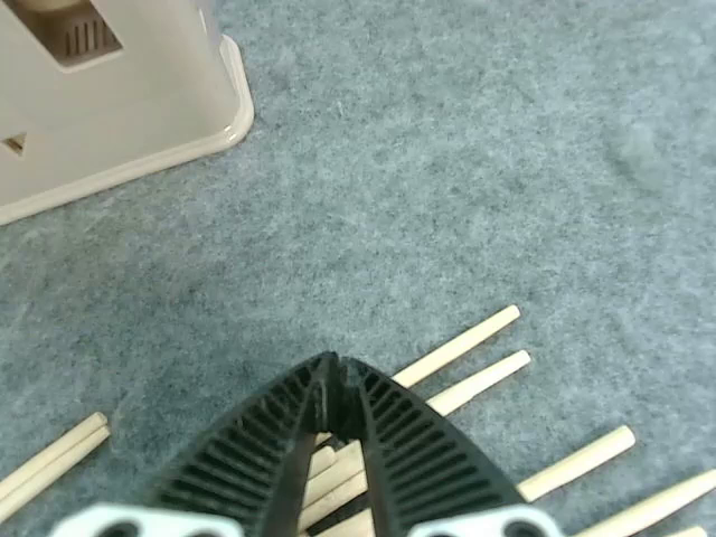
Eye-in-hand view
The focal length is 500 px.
Q1. Check whether the distance from the camera to the surface at column 69, row 335 is below 4 in. True or false?
A1. false

Q2. Check which of the surface at column 632, row 374 and the surface at column 252, row 286 is farther from the camera.
A2. surface at column 252, row 286

Q3. From where this photo was taken, how far away is the surface at column 659, row 210, in inches? Leave out the unit.
A3. 7.1

